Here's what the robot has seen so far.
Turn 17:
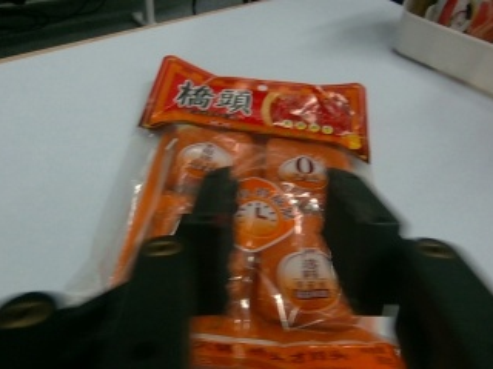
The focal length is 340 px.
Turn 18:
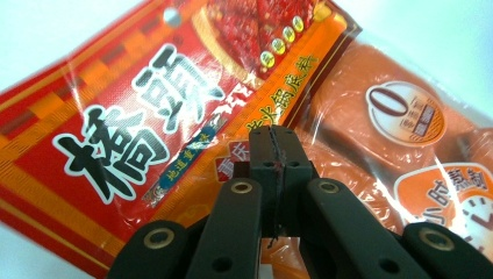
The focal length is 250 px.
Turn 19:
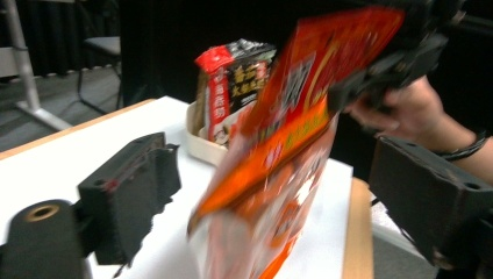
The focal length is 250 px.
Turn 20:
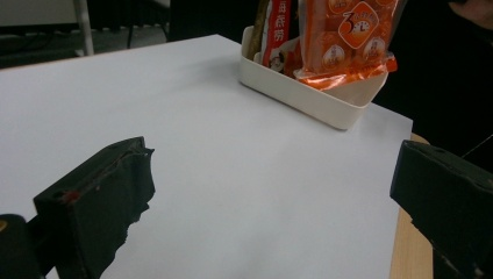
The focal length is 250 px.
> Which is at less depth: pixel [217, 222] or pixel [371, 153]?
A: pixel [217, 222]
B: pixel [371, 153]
A
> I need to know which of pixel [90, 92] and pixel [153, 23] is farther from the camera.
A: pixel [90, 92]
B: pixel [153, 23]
B
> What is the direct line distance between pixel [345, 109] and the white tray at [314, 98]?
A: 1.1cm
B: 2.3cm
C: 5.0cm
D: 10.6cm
C
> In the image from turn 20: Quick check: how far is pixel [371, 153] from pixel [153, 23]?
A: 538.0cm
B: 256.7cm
B
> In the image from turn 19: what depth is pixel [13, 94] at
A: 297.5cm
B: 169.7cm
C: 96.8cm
B
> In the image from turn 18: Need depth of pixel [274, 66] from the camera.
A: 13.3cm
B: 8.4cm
A
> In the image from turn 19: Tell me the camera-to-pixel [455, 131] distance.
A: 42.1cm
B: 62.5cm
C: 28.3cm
C
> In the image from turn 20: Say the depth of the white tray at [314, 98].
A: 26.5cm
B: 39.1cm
B
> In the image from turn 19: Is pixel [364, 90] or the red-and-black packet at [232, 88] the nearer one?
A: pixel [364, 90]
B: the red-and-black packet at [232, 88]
A
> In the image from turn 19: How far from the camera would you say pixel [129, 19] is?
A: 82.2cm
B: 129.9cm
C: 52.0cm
B
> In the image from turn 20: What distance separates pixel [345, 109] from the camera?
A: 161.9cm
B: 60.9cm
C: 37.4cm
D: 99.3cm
C
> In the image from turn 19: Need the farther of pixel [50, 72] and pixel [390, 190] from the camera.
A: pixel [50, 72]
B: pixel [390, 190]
A
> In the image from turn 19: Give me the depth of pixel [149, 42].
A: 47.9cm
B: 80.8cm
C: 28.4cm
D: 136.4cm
D
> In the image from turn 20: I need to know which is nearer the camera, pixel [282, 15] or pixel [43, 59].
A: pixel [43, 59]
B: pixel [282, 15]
B
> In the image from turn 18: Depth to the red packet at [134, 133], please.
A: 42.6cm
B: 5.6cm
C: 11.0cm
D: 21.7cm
C
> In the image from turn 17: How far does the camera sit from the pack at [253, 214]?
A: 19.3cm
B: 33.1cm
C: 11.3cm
A
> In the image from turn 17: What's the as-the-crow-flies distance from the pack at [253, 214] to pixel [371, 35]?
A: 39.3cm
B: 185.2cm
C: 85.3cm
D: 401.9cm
A
